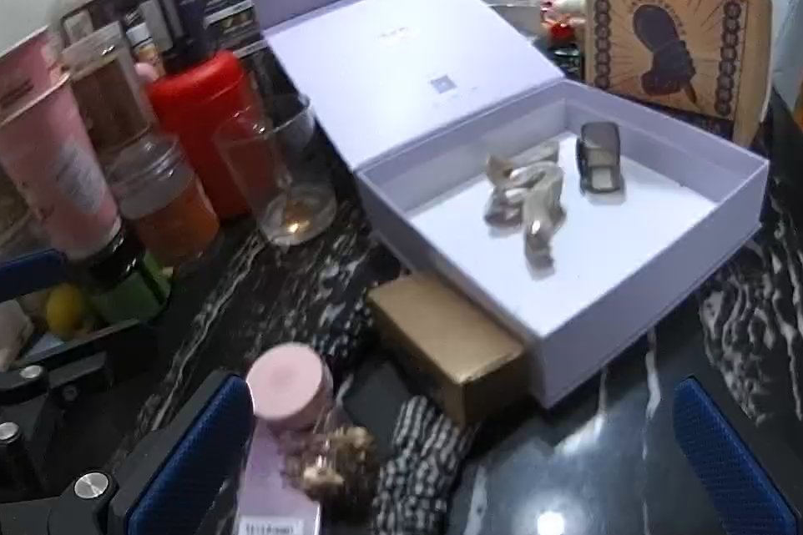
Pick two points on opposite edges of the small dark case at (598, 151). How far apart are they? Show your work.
True span ≈ 6.2 cm
Edges: (595, 121), (603, 196)
Apparent span = √((603 − 595)² + (196 − 121)²) = 75 px
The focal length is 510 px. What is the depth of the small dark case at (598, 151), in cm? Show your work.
Distance = focal length × true span ÷ apparent span = 510 × 6.2 ÷ 75 = 42.2 cm
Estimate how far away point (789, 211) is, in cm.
35.3
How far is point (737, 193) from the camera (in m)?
0.297
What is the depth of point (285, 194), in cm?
39.9
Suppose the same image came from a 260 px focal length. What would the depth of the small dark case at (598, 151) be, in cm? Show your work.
Distance = focal length × true span ÷ apparent span = 260 × 6.2 ÷ 75 = 21.5 cm
